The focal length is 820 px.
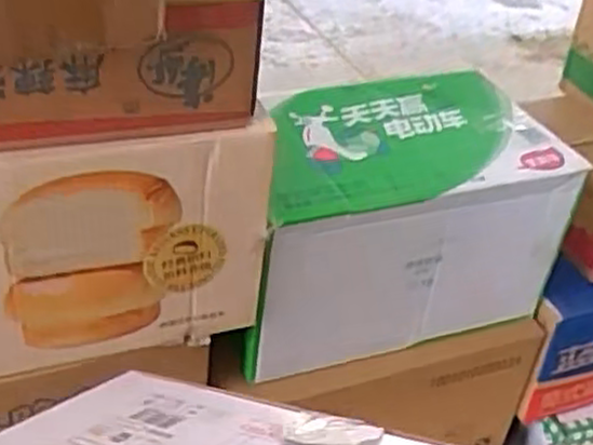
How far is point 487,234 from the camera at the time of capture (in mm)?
812

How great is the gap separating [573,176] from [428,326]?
21.0cm

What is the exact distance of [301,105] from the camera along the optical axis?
85.8 cm

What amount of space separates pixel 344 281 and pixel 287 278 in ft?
0.209

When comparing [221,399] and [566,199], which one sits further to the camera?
[566,199]

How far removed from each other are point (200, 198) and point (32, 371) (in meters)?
0.211

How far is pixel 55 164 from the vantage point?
1.889 ft

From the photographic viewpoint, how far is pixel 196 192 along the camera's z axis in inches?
24.68

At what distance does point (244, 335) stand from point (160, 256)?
140mm

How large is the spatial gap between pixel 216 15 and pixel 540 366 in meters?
0.597

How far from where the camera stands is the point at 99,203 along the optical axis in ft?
1.973

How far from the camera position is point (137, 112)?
1.904 feet

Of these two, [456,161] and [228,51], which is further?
[456,161]

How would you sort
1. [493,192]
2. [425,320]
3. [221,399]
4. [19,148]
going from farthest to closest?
[425,320] → [493,192] → [19,148] → [221,399]

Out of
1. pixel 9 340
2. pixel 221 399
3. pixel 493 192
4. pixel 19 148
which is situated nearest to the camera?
pixel 221 399

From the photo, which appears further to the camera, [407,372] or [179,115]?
[407,372]

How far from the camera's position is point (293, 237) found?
70.5 cm

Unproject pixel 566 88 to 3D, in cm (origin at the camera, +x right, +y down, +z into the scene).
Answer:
(35.7, -17.8, 110.1)

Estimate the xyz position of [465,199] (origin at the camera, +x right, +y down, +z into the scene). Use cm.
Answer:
(15.7, -2.2, 77.3)

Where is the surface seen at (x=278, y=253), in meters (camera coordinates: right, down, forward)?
(-0.016, 0.027, 0.714)

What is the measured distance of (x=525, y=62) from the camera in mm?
1333

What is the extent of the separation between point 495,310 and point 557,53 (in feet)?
2.169

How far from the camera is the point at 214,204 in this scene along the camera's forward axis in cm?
64.0
